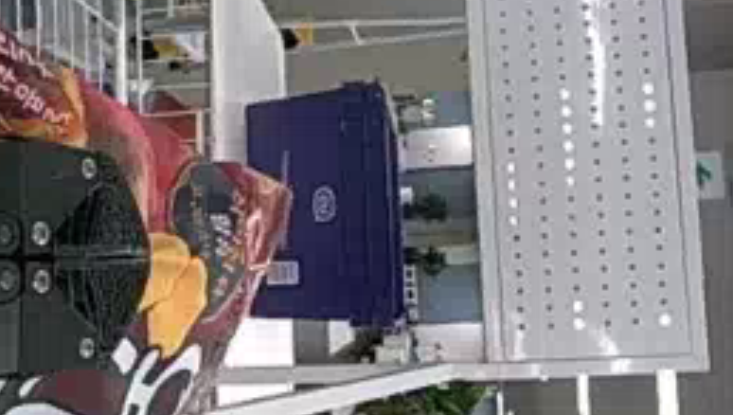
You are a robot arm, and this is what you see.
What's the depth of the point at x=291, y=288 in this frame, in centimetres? 135.4cm or so.
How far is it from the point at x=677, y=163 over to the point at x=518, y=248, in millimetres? It comes to 159mm.
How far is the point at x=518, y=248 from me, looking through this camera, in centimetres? Estimated at 55.9cm.
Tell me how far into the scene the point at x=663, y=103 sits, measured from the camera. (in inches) Approximately 22.2in.
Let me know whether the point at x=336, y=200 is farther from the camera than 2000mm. No.
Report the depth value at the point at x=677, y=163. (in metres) I'd say 0.555m.
